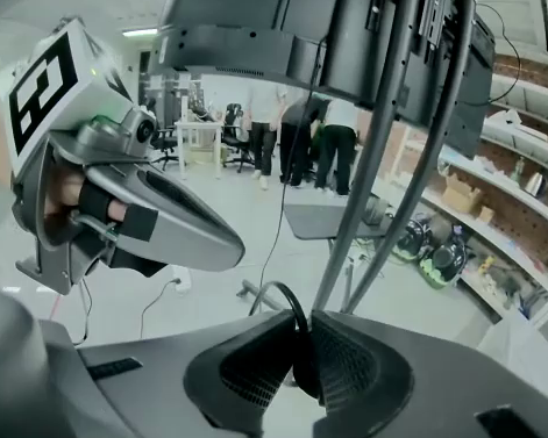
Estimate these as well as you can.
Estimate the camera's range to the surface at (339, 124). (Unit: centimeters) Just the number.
185.1
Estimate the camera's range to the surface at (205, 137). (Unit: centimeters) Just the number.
287.4
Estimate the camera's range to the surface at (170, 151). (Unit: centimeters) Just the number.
275.8
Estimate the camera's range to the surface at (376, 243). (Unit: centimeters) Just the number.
145.3
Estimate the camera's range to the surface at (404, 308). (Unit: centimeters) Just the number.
93.5
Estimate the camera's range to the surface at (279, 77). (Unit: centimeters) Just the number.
34.2
